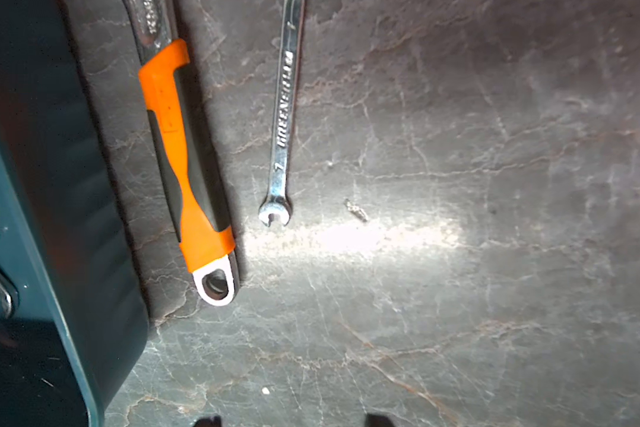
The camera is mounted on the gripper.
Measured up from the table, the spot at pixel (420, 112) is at 0.0in.
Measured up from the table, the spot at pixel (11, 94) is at 2.0in.
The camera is 6.7in above the table.
